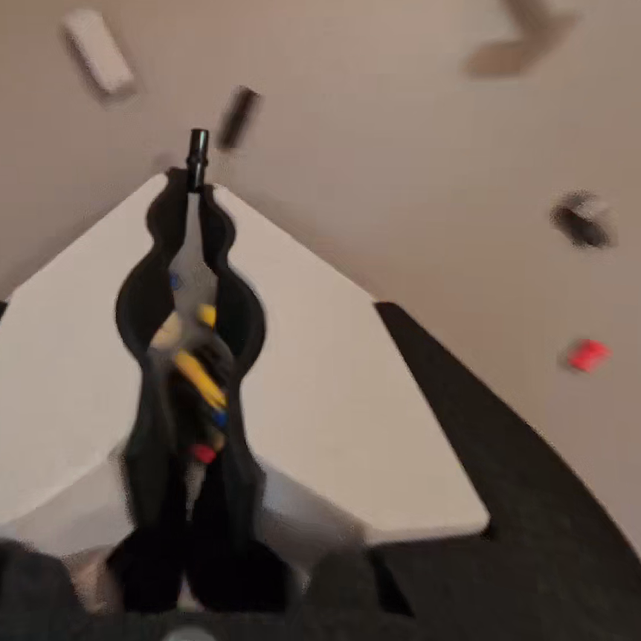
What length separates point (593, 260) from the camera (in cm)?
20.3

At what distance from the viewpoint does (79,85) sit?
14.8 cm

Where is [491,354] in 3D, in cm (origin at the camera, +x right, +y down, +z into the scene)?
(4.9, 0.8, 20.2)

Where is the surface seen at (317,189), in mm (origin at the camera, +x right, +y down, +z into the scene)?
(-3, -39, 174)

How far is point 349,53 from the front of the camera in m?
0.167

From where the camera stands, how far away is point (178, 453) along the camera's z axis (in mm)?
179

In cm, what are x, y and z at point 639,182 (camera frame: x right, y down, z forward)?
(9.2, -4.4, 20.0)

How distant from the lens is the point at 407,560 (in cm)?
6.7

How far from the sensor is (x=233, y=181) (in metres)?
0.167

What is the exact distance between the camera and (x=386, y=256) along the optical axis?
0.607ft

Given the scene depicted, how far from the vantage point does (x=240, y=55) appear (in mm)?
159

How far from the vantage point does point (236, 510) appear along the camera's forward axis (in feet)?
0.255
